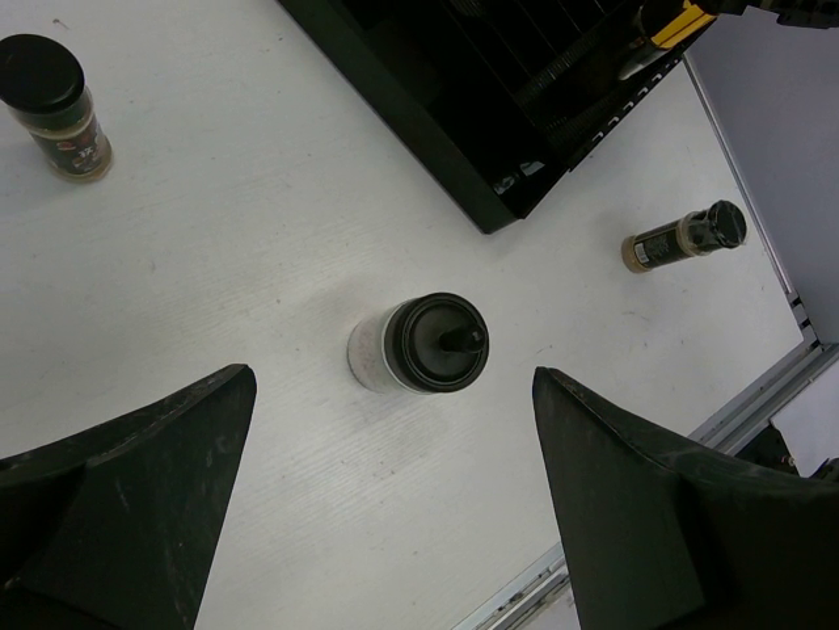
tcp to the dark jar near (53,110) along the approach axis, how far
(in metres) -> 0.160
Which direction and how far sideways to align the fingertips with the dark jar near (53,110), in metres? Positive means right. -> -0.175
